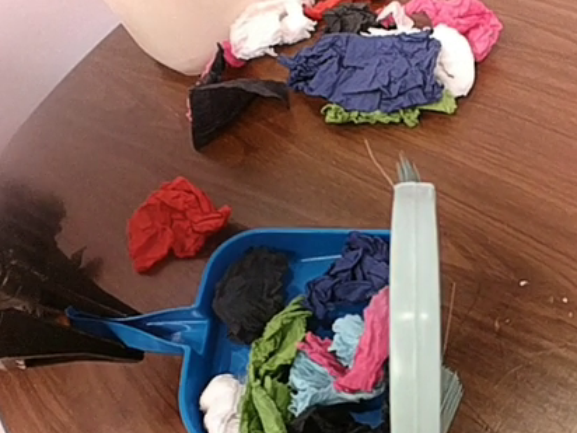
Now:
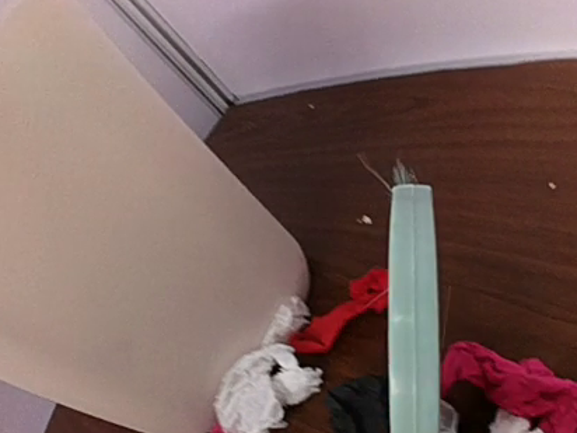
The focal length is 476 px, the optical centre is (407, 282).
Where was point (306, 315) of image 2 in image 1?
[313, 1]
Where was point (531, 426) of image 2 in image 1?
[459, 34]
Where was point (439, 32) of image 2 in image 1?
out of view
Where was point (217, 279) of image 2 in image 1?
out of view
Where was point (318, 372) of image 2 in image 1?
[314, 23]
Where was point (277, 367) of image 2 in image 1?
[285, 14]
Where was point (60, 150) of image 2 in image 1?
out of view
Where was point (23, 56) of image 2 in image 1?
out of view
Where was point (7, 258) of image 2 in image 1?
out of view
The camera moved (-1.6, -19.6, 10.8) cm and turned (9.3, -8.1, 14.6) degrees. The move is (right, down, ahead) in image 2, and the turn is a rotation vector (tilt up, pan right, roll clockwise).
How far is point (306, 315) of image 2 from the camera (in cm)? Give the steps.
In image 1: (313, 1)
Lens distortion: too large to triangulate
Depth ≈ 32.8 cm
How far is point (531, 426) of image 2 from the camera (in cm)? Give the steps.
In image 1: (459, 34)
Lens distortion: too large to triangulate
Depth ≈ 20.6 cm
